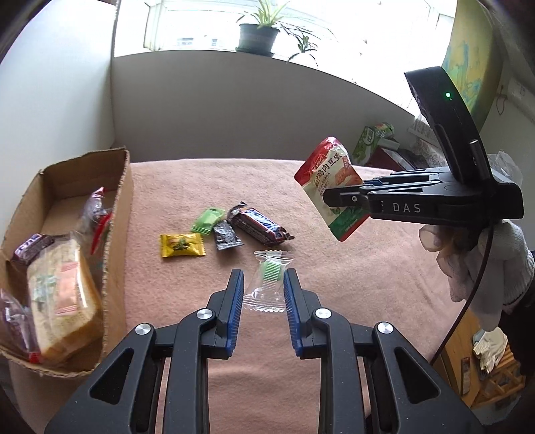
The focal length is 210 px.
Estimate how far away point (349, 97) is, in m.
0.720
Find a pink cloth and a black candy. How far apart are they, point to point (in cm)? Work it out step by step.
Pink cloth: pixel (368, 283), depth ≈ 22.4 cm
Black candy: pixel (227, 236), depth ≈ 22.1 cm
Difference in the image plane ≈ 17.9 cm
Depth difference = 22.4 - 22.1 = 0.3 cm
Distance = √(difference in the image plane² + depth difference²) = √(17.9² + 0.3²) = 17.9 cm
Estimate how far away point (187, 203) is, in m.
0.253
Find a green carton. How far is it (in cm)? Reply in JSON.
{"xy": [370, 141], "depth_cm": 84.0}
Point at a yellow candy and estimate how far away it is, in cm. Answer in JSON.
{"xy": [182, 245], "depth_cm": 20.2}
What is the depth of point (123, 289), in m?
0.155
